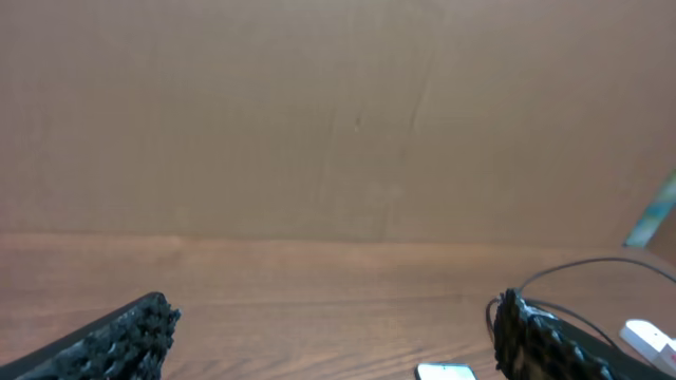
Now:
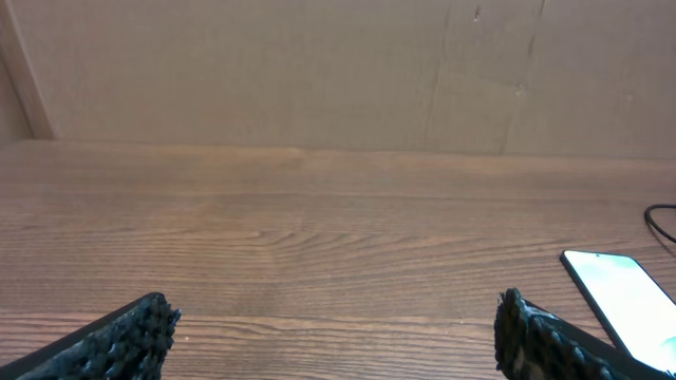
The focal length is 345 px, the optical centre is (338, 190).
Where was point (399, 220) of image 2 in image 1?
[274, 336]
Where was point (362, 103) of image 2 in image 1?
[249, 195]
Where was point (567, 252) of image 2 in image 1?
[420, 366]
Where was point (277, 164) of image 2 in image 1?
[152, 260]
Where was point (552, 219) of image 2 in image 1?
[414, 322]
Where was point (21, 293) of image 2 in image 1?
out of view
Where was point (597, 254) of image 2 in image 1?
[443, 366]
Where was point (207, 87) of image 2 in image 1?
[72, 172]
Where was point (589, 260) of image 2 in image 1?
[436, 373]
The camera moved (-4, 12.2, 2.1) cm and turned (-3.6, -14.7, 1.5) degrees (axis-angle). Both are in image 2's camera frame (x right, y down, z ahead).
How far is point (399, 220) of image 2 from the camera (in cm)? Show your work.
Same point in image 1: (274, 336)
Lens distortion: small
Corrected for the turn = (274, 336) rotated by (3.6, 14.7, -1.5) degrees = (367, 310)
Shift in y = 310 − 220 = 90 px
Pixels from centre = 310 − 190 = 120 px
Depth = (focal length × move down − pixels from centre × move ahead) / shift = (345 × 12.2 − 120 × 2.1) / 90 = (4209 − 252) / 90 = 3957 / 90 = 44.0 cm
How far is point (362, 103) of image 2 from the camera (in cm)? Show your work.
Same point in image 1: (249, 195)
Lens distortion: small
Corrected for the turn = (249, 195) rotated by (3.6, 14.7, -1.5) degrees = (339, 174)
Shift in y = 174 − 103 = 71 px
Pixels from centre = 174 − 190 = -16 px
Depth = (focal length × move down − pixels from centre × move ahead) / shift = (345 × 12.2 − (-16) × 2.1) / 71 = (4209 − (-33.6)) / 71 = 4242.6 / 71 = 59.8 cm
